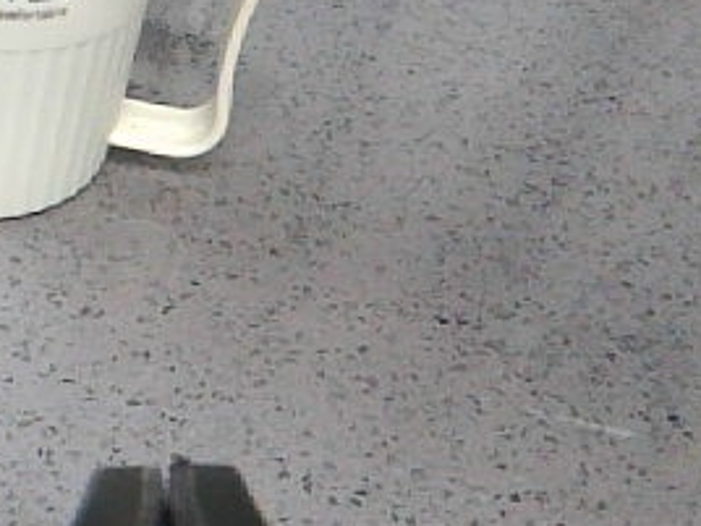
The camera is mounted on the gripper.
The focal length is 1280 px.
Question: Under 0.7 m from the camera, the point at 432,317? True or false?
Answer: true

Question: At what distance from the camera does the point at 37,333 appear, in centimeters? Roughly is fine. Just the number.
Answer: 29

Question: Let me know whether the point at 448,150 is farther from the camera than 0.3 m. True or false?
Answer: true

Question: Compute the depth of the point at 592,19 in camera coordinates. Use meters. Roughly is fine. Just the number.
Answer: 0.47

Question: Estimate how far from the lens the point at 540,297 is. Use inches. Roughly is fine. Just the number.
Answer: 14

